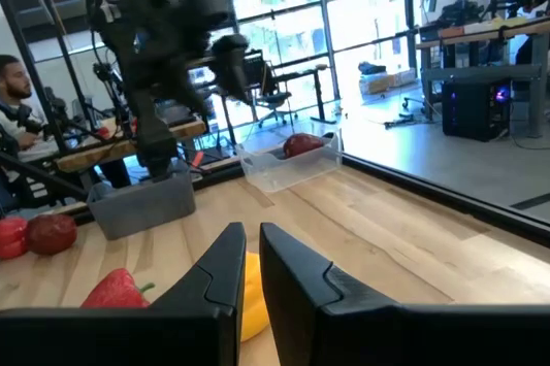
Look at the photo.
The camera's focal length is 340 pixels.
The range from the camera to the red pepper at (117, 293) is 34.6 cm.
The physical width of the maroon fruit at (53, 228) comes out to 8.5 cm.
